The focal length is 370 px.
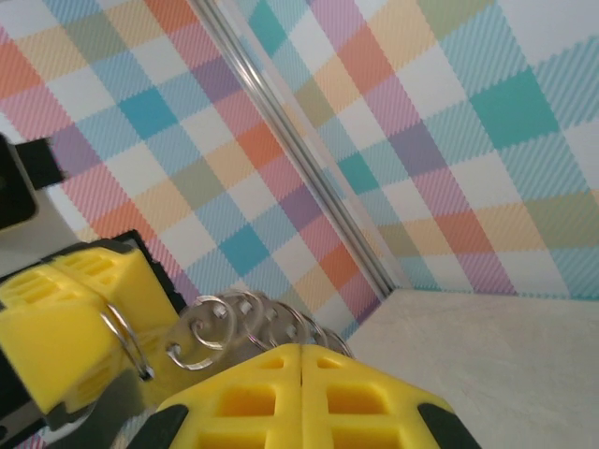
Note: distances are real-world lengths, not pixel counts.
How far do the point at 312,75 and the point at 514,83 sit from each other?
0.377 meters

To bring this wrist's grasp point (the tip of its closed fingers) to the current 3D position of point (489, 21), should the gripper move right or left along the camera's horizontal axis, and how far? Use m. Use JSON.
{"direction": "right", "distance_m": 0.234}

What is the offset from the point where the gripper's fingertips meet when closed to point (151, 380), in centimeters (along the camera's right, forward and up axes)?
(-4.6, 2.0, -1.3)

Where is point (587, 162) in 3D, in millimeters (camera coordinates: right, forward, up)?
(361, 450, 79)

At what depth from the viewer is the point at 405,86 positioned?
0.581 meters

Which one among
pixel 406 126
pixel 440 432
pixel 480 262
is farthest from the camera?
pixel 480 262

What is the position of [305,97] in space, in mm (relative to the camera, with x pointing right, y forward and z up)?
(22, 775, 270)

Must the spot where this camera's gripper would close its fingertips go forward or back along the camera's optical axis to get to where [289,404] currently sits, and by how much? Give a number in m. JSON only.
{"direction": "back", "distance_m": 0.030}

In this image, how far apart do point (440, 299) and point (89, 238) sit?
0.696m

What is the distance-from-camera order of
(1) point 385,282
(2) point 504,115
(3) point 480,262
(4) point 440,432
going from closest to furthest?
(4) point 440,432, (2) point 504,115, (3) point 480,262, (1) point 385,282

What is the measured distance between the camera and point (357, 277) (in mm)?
929

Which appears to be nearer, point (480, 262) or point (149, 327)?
point (149, 327)

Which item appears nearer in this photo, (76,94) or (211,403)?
(211,403)

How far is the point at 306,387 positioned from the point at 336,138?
0.748 meters

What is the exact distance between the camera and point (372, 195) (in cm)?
79.5

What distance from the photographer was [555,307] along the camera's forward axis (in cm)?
55.5

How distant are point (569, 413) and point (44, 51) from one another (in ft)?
3.229

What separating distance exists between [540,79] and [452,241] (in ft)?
1.094

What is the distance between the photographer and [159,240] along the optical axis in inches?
28.89

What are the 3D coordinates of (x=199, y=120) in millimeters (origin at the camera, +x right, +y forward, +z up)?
(-207, 798, 230)

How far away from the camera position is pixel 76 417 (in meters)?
0.121

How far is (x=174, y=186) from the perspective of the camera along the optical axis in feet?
2.490

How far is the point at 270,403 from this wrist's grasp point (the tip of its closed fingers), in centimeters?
2.2

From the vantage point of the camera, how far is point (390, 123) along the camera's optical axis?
64.7 cm

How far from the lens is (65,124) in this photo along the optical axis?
685 millimetres

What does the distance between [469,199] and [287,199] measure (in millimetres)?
400
